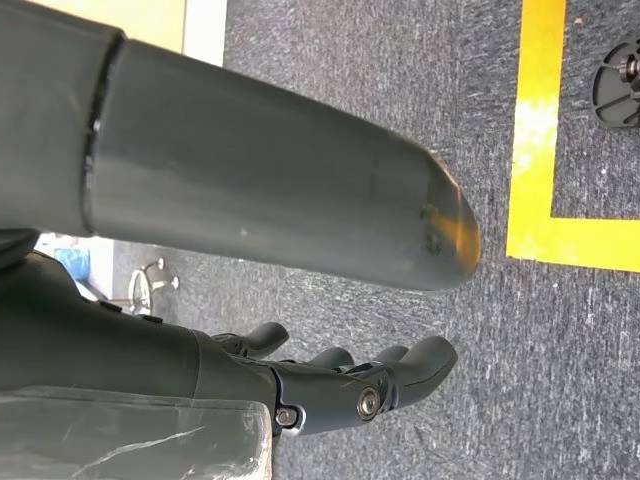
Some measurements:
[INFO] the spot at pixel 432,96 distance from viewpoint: 70.6 centimetres
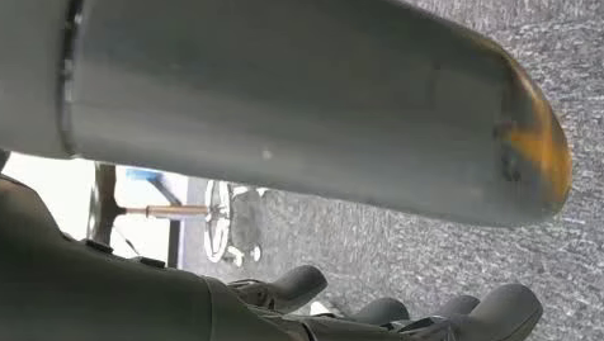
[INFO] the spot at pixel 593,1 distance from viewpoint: 61.8 centimetres
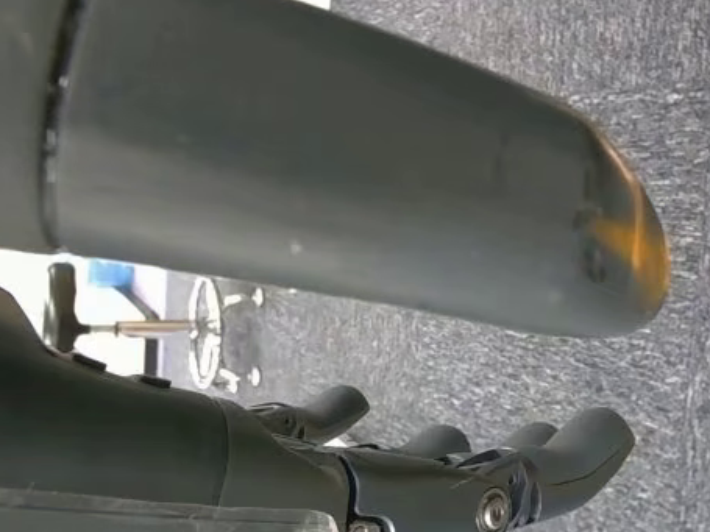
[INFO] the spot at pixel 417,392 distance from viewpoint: 105.5 centimetres
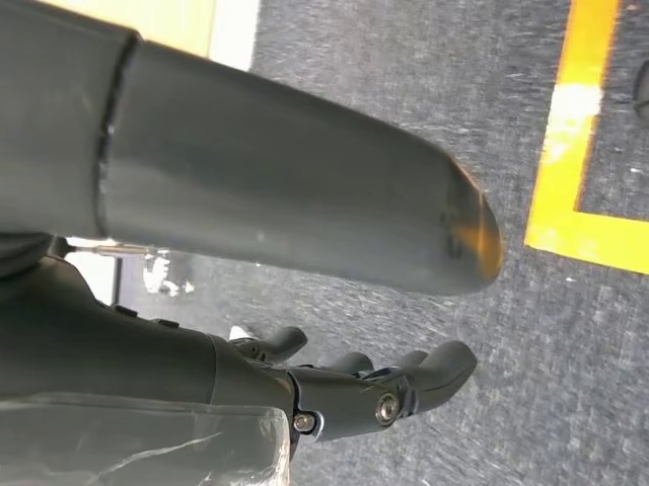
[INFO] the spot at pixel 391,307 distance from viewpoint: 80.7 centimetres
